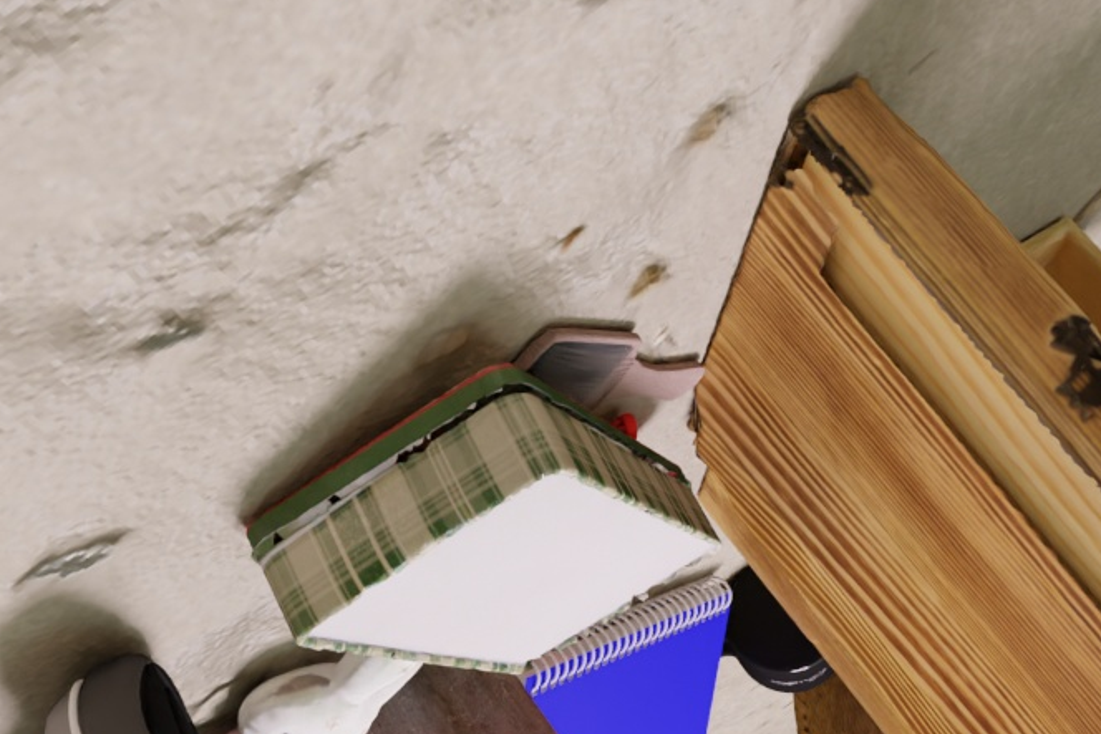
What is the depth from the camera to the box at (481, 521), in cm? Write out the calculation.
Opposite edges: (298, 643), (637, 440)
Physical span parallel to the image plane ≈ 15.0 cm
Span in the image = √((637 - 298)² + (643 - 440)²) = 395 px
Focal length ≈ 1520 px
Depth = focal length × physical span / span in the image = 1520 × 15.0 / 395 = 57.7 cm
